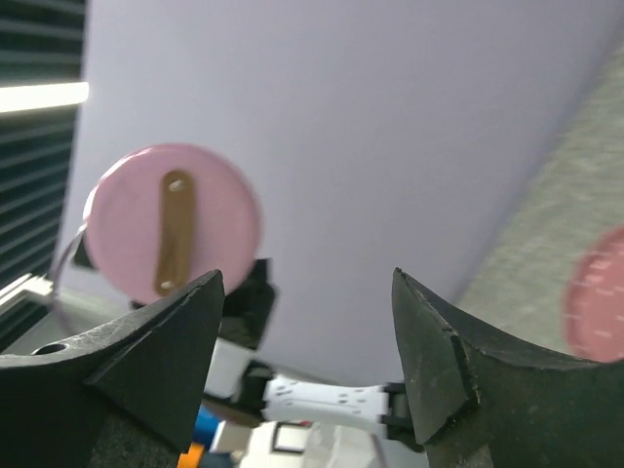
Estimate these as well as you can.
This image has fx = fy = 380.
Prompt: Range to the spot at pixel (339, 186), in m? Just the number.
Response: 0.769

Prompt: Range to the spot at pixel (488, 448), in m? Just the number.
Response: 0.067

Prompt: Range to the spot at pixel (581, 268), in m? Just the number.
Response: 0.492

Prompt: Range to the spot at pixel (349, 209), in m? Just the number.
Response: 0.785

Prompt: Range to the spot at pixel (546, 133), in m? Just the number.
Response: 0.696

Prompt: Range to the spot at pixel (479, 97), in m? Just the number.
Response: 0.684

